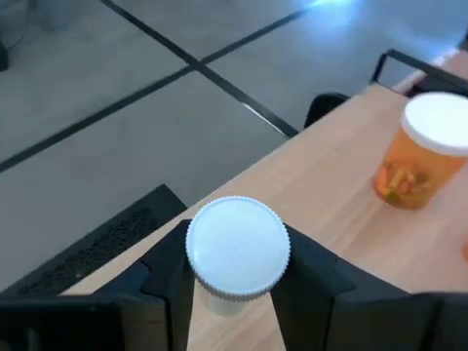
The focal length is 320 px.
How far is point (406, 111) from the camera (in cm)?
17.8
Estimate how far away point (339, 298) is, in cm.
5.8
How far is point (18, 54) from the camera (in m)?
2.25
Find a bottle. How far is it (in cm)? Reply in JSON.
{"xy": [237, 255], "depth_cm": 6.9}
